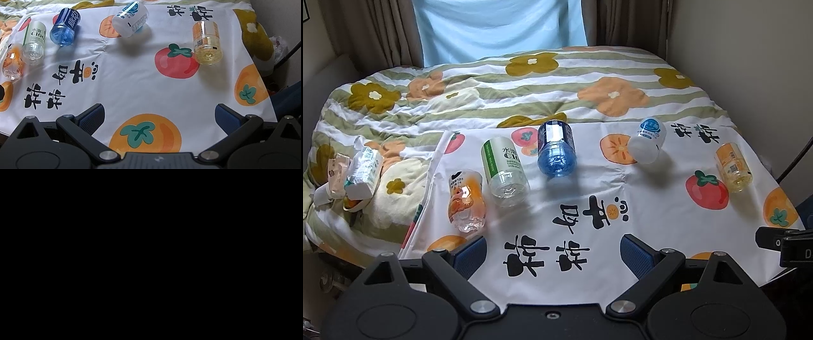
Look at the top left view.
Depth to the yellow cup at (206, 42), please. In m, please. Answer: 0.326 m.
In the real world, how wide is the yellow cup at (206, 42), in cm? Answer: 5.4 cm.
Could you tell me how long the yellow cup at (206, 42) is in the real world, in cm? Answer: 9.6 cm.
